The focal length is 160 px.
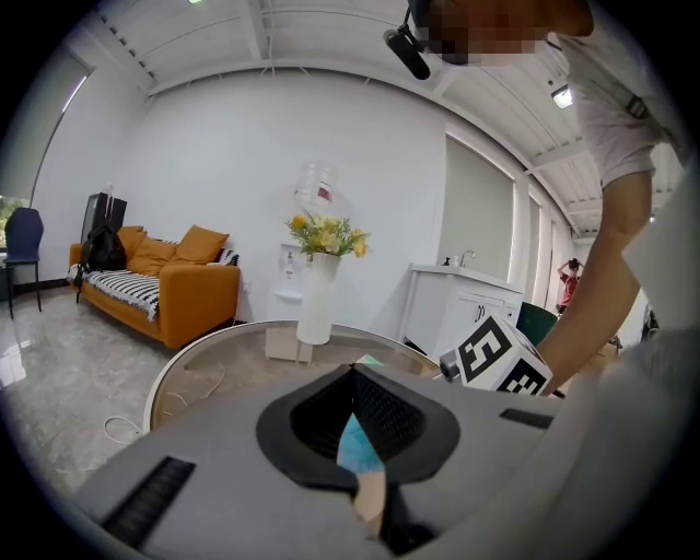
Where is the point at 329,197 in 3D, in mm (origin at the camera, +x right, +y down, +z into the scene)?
(-132, -550, 1026)

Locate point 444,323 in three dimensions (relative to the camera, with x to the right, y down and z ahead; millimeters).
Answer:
(595, 272, 934)

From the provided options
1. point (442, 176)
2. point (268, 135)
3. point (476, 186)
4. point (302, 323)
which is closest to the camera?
point (302, 323)

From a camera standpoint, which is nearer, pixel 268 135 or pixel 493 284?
pixel 493 284

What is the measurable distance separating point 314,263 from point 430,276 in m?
1.003

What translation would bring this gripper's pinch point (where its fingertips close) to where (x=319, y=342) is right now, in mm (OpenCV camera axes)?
(-88, 117, 314)

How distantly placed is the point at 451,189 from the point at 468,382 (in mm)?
1981

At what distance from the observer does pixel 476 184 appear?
5.049 feet

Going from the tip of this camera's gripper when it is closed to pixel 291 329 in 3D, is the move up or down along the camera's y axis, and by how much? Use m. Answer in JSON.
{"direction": "down", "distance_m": 0.099}

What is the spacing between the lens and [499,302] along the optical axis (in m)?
1.017

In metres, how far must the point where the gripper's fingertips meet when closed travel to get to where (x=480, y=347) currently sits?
0.124

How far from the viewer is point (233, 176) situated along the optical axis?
109.4 centimetres

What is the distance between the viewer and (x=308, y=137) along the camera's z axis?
1.152 m

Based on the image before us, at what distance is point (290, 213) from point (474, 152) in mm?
2413

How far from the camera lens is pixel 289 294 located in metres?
0.942

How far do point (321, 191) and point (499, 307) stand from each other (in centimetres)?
156.1

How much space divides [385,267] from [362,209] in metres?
0.513

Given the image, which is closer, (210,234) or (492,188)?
(210,234)

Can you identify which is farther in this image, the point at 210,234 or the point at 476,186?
the point at 476,186

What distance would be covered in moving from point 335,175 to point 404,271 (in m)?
0.934

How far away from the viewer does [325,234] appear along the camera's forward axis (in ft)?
1.264

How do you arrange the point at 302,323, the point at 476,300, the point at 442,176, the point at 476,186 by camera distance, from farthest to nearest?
the point at 476,186
the point at 442,176
the point at 476,300
the point at 302,323

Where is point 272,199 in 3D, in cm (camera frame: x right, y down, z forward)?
(-61.0, -64.0, 116.8)

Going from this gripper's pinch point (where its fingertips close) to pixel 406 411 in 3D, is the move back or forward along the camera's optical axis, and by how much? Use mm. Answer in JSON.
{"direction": "back", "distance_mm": 54}

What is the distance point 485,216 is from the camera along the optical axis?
1583 mm

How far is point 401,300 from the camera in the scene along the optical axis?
1.390m

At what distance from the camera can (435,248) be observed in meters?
1.398
